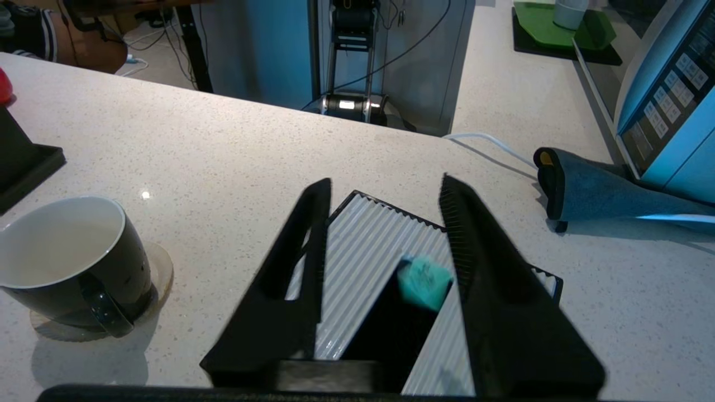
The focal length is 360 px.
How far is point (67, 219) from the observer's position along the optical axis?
29.5cm

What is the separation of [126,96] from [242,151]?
26.3 centimetres

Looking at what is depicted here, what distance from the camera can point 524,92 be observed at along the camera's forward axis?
2.099ft

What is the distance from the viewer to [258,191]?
0.442 metres

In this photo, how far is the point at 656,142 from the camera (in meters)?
0.416

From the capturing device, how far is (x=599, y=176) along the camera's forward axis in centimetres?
40.5

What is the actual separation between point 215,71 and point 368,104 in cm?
105.1

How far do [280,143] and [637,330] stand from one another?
0.455 m

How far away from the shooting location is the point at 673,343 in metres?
0.318

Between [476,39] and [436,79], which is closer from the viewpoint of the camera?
[476,39]

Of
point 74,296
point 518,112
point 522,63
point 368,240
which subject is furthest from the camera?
point 522,63

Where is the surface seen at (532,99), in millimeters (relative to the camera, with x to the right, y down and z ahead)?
(301, -177, 623)

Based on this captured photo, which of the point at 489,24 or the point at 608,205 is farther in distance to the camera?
the point at 489,24

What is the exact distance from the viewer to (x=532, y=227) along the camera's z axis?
0.404 m

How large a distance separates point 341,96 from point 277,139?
31.48 inches

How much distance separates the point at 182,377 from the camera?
0.285m

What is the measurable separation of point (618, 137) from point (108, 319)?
0.622 meters

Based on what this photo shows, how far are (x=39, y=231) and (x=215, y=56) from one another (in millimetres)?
1747

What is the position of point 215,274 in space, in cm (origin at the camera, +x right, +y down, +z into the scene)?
(-14.2, 7.3, 35.7)

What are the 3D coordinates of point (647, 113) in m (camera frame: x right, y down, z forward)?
(0.362, -0.110, 0.446)

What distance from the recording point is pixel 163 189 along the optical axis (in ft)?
1.446

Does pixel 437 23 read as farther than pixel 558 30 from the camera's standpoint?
Yes

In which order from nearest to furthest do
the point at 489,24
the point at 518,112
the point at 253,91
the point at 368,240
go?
the point at 368,240 → the point at 518,112 → the point at 489,24 → the point at 253,91
